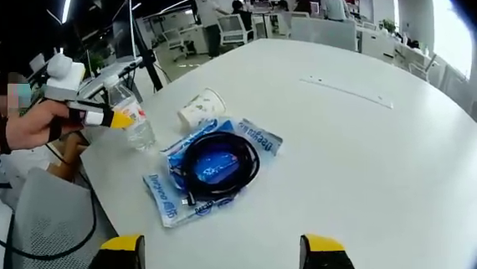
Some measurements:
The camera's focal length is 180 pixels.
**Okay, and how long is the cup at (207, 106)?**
3.6 in

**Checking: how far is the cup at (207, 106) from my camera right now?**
13.2 in

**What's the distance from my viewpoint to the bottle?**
13.0 in

